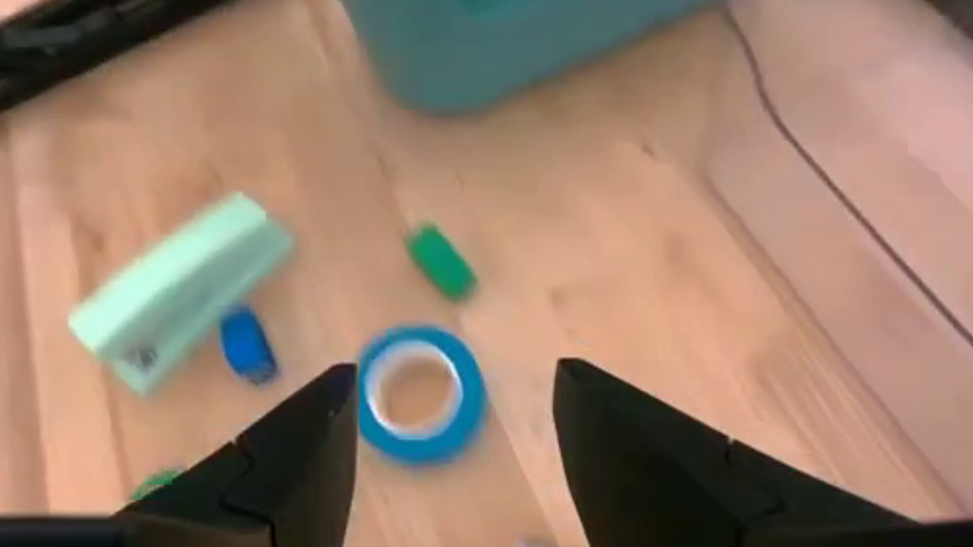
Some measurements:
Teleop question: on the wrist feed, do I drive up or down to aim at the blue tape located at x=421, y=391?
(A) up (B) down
B
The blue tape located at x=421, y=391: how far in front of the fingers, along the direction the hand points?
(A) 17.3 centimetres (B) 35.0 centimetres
A
